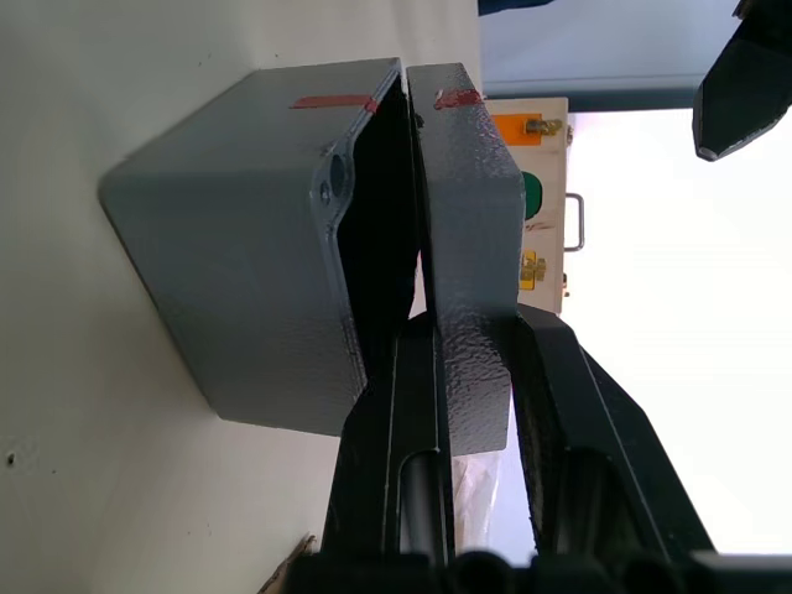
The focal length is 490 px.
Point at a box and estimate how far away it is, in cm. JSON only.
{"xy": [248, 248], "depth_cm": 8.2}
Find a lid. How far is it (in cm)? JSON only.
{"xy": [469, 222], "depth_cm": 8.3}
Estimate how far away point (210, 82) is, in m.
0.112
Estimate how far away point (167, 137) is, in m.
0.091
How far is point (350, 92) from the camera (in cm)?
11.1
